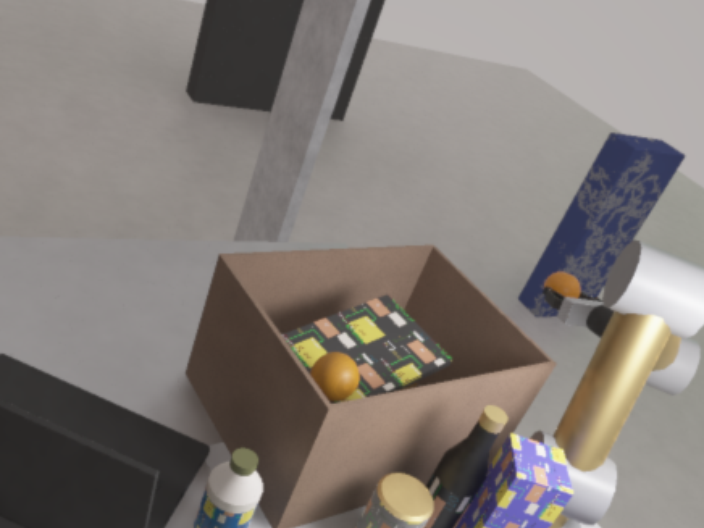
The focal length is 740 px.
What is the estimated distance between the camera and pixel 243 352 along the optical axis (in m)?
0.965

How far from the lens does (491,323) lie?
1.146 m

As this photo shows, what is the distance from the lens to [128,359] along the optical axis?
1.096m

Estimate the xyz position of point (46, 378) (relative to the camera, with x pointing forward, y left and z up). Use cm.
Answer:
(99.4, 41.5, -15.5)

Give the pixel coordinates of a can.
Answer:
[391,522]

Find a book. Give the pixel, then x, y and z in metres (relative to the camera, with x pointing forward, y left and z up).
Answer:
[372, 346], at (1.038, -0.028, -0.116)

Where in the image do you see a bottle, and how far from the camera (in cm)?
[228, 506], 82.1 cm

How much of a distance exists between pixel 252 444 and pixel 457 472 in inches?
10.40

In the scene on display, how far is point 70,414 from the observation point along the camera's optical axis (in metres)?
0.957

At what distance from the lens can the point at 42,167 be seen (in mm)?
2663

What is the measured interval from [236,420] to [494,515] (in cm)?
35.4

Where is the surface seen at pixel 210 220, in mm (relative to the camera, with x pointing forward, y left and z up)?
(2745, 523, 160)

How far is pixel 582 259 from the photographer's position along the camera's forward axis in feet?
9.351

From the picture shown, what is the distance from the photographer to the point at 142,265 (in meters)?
1.305

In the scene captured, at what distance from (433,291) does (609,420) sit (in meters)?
0.368

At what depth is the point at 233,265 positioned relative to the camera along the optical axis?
1023mm

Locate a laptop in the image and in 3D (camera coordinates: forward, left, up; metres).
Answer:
[31,451], at (0.717, 0.314, -0.184)

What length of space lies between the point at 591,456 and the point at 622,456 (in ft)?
5.010
